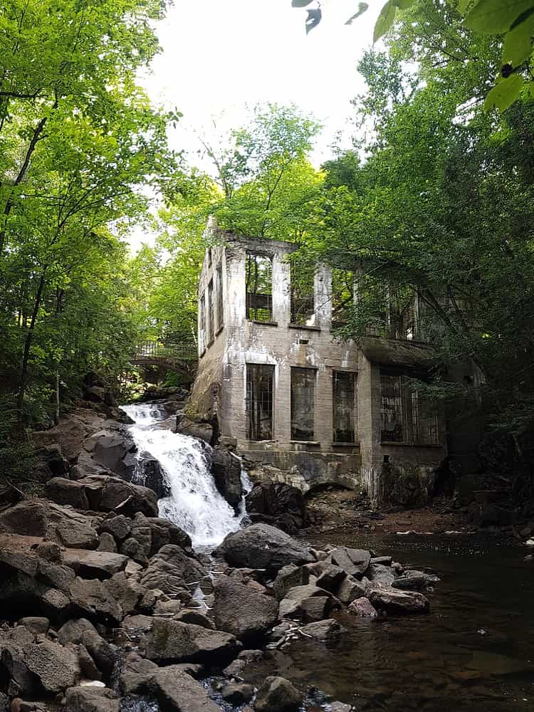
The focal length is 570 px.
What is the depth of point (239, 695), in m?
4.957
